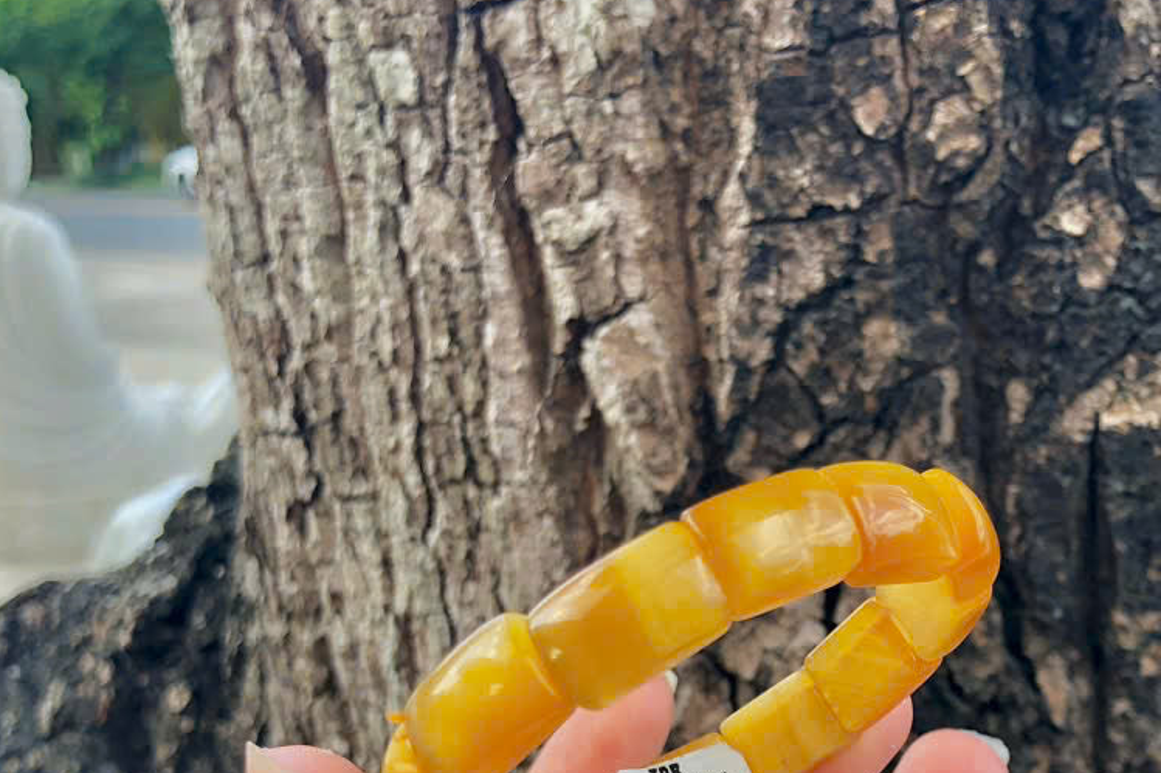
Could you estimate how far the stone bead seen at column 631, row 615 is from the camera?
That's 17.3 cm.

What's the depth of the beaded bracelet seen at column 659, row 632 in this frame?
Depth: 17.4 cm.

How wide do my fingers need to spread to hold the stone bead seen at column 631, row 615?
Just about 1.3 cm.

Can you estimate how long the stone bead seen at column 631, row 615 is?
2.0 cm, roughly.

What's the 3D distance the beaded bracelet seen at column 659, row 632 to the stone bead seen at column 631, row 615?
0.4 cm

